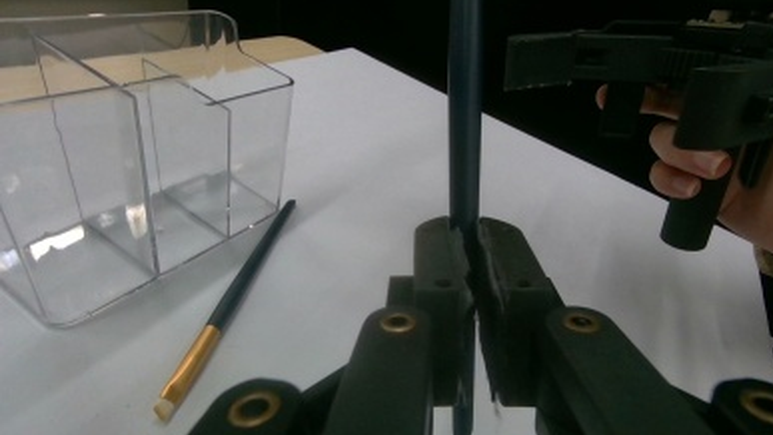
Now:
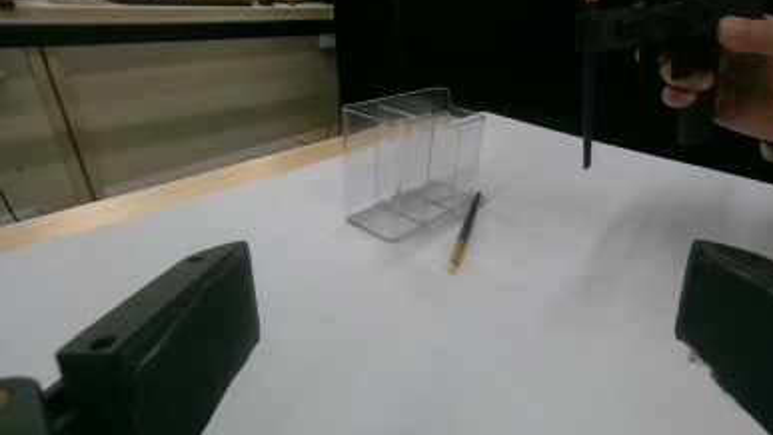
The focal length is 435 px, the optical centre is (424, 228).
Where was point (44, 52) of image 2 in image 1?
out of view
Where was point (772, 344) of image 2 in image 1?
on the gripper
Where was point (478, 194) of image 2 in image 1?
[289, 205]
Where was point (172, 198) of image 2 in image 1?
out of view
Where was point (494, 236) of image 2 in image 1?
[286, 304]
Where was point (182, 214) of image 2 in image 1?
out of view
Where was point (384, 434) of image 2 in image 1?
out of view
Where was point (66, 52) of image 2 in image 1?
out of view
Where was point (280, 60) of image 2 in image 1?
out of view
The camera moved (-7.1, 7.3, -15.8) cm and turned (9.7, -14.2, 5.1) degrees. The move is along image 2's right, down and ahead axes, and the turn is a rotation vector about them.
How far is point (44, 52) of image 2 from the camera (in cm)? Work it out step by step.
Same point in image 1: out of view, so can't triangulate
Depth ~ 111.5 cm
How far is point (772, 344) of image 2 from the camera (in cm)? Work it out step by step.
Same point in image 1: it moves with the camera, so can't triangulate
Depth ~ 6.7 cm
